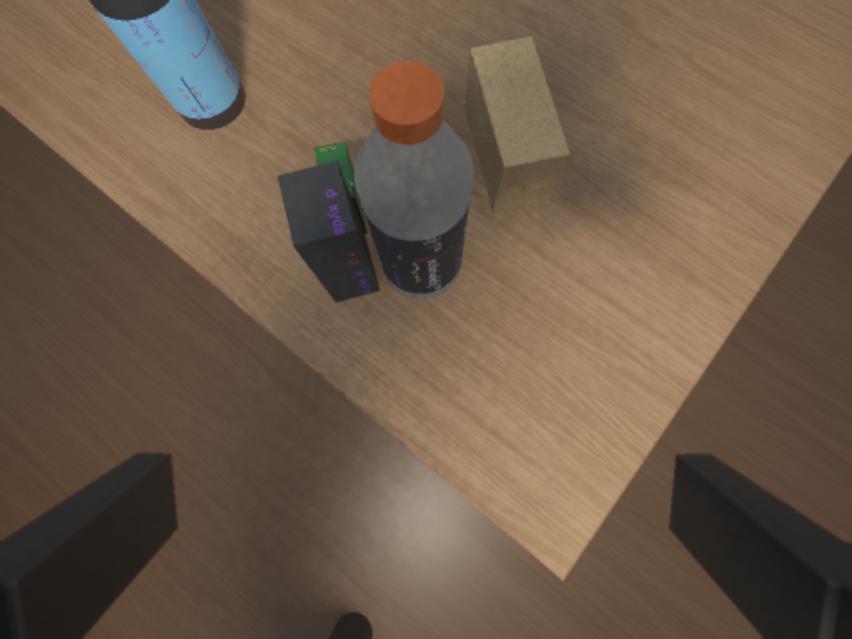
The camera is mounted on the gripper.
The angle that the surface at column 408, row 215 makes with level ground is 65 deg.
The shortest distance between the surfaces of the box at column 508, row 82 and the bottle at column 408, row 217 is 1.5 inches.
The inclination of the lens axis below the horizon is 76 deg.
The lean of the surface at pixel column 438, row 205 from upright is 26 deg.
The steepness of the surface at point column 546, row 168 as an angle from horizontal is 90 deg.
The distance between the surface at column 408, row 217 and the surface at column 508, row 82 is 6.5 inches.
